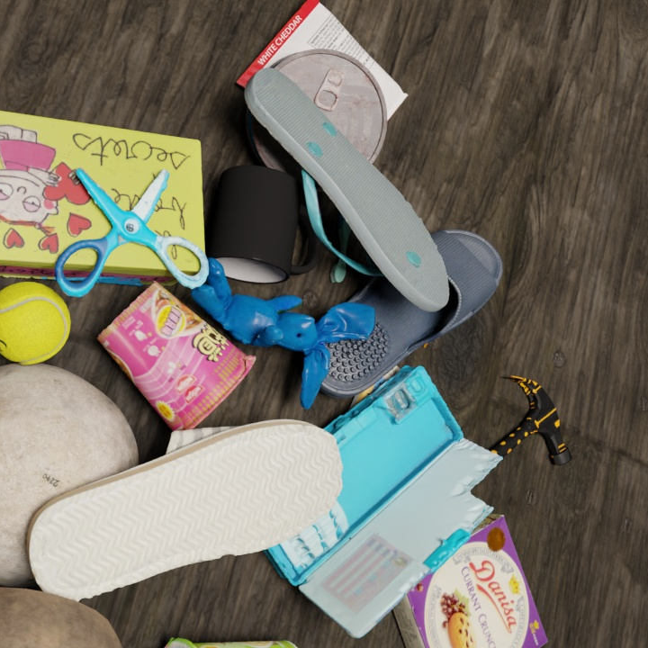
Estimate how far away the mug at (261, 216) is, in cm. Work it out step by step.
Edges: (260, 166), (260, 283)
Real size ≈ 10.9 cm
Apparent size = 283 − 166 = 117 px
Focal length ≈ 830 px
Depth = focal length × real size / apparent size = 830 × 10.9 / 117 = 77.3 cm
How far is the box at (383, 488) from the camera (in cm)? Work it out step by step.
Edges: (287, 581), (459, 425)
Real size ≈ 21.6 cm
Apparent size = √((459 − 287)² + (581 − 425)²) = 232 px
Depth = focal length × real size / apparent size = 830 × 21.6 / 232 = 77.3 cm
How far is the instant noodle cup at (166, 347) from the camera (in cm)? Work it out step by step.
Edges: (129, 304), (222, 402)
Real size ≈ 11.5 cm
Apparent size = √((222 − 129)² + (402 − 304)²) = 135 px
Depth = focal length × real size / apparent size = 830 × 11.5 / 135 = 70.7 cm
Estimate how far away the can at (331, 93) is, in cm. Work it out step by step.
Edges: (246, 116), (387, 116)
Real size ≈ 13.6 cm
Apparent size = 387 − 246 = 141 px
Depth = focal length × real size / apparent size = 830 × 13.6 / 141 = 80.1 cm
